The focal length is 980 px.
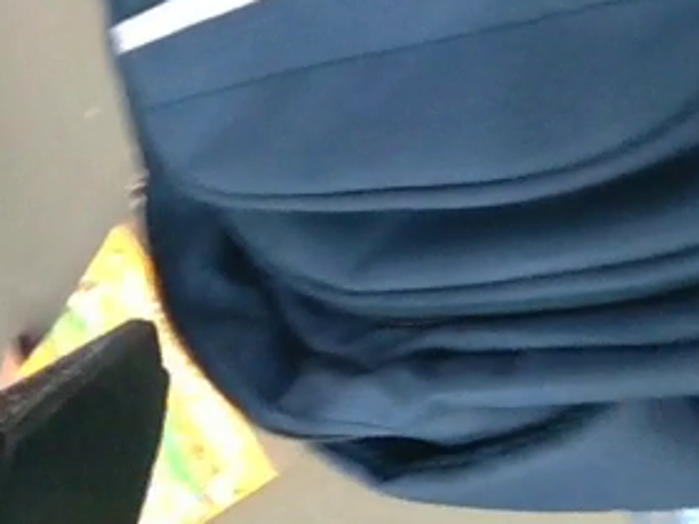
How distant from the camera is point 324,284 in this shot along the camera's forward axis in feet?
0.884

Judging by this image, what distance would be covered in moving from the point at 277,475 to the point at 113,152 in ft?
0.571

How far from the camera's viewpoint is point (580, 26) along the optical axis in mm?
171

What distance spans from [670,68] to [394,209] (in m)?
0.080

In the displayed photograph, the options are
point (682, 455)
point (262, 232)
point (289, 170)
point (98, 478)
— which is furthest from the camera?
point (262, 232)

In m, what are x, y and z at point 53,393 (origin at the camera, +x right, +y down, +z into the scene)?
(-0.033, 0.015, 0.114)

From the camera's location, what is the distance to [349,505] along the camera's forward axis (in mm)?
431

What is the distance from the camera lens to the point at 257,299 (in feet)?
1.003

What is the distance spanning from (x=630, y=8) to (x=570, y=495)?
11.9 centimetres

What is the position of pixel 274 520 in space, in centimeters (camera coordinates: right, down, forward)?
(-3.4, 12.4, 48.4)

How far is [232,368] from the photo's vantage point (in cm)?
28.9

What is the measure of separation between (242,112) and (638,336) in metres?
0.127

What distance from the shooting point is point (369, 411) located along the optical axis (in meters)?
0.246

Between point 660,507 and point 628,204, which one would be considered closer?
point 628,204

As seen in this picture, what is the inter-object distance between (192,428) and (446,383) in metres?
0.262

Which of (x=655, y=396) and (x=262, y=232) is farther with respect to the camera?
(x=262, y=232)

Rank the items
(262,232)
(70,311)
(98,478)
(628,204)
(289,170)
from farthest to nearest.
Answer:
(70,311), (262,232), (289,170), (628,204), (98,478)

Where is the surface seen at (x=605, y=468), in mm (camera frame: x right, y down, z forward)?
(57, 46, 214)

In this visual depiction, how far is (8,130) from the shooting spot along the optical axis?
0.567 metres

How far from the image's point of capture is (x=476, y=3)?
18.9cm

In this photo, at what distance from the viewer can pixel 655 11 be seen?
15.8 centimetres

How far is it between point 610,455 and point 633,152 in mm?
75

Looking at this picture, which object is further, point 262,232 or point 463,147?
point 262,232
